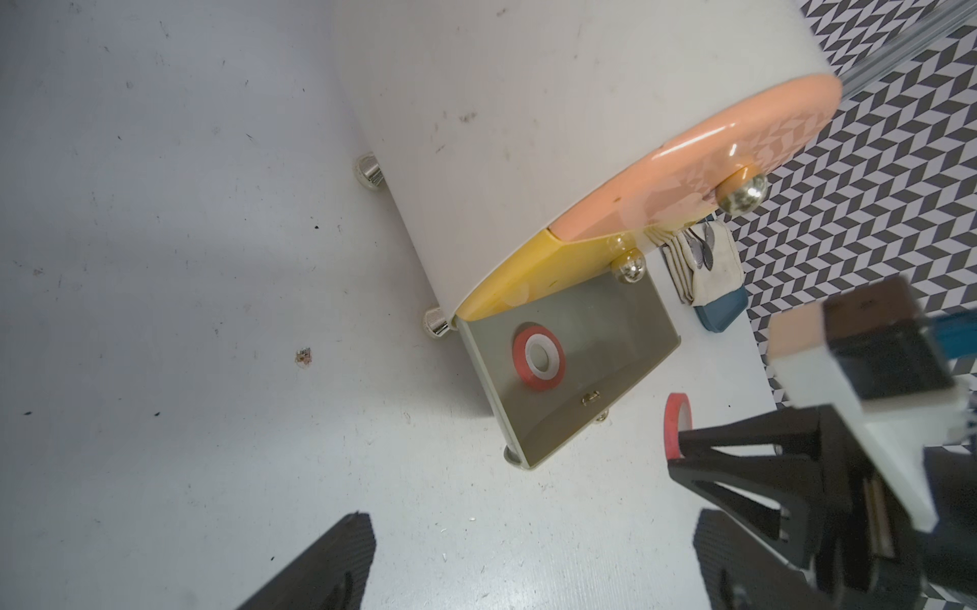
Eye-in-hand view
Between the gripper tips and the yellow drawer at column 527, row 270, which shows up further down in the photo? the gripper tips
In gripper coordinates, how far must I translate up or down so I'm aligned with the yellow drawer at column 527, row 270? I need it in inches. 1.5 inches up
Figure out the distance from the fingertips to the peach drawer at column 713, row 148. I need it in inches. 4.9 inches
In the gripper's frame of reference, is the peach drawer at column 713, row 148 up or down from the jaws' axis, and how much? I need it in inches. 3.3 inches up
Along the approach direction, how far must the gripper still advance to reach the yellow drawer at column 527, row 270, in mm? 83 millimeters
